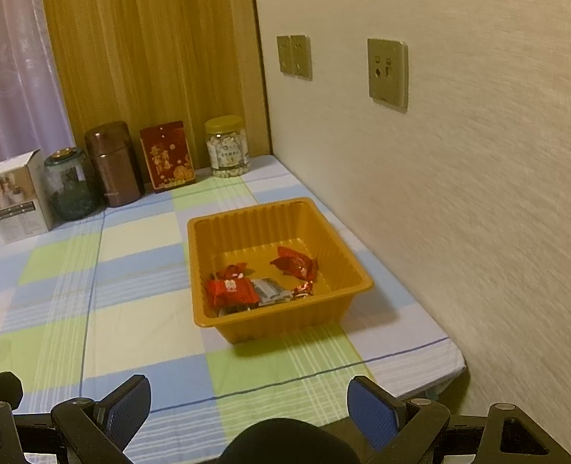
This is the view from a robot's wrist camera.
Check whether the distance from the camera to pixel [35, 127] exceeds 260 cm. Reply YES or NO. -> NO
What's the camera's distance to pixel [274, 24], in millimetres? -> I'd estimate 793 mm.
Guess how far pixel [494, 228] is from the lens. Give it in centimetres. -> That's 35.6 cm.
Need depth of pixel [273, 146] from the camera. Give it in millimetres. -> I'd say 1059 mm.
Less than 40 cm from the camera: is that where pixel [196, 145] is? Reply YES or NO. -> NO
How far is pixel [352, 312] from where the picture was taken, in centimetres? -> Close to 50.7 cm.
